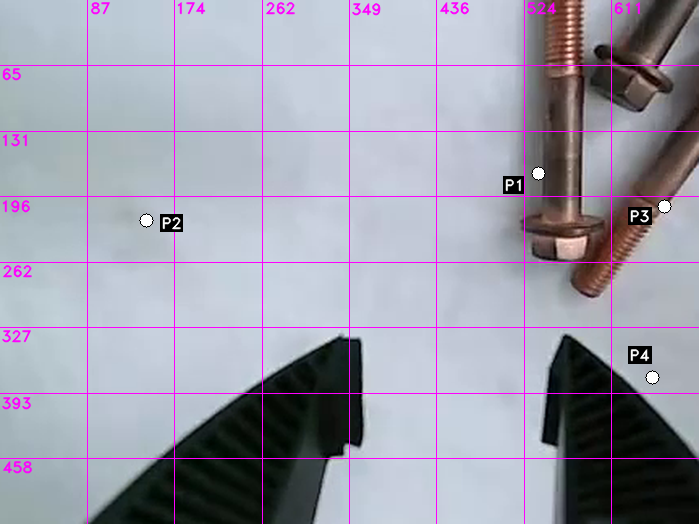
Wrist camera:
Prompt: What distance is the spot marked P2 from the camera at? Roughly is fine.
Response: 208 mm.

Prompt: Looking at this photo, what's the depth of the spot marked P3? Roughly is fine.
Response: 181 mm.

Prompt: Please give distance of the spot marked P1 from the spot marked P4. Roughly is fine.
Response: 69 mm.

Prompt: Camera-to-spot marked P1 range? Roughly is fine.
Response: 193 mm.

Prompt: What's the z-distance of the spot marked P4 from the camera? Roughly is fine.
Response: 205 mm.

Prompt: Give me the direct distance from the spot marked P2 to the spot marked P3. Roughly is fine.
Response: 139 mm.

